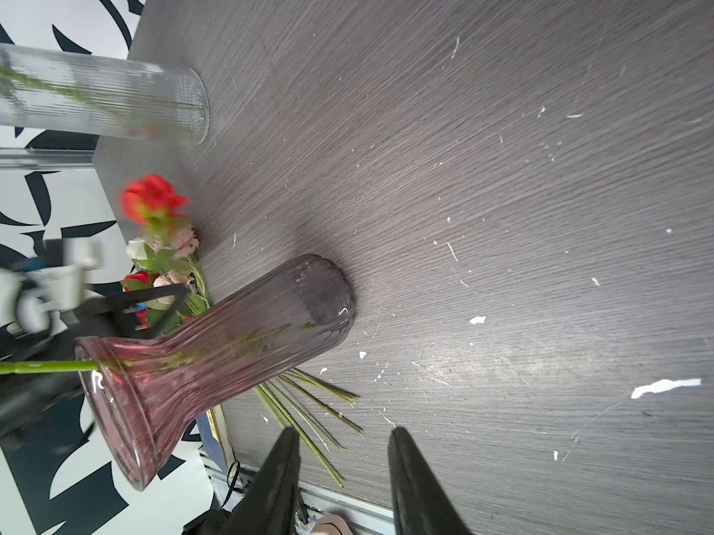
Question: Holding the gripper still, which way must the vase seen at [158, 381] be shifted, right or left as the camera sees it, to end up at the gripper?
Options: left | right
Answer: right

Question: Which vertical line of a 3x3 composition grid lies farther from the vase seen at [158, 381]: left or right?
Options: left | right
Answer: right

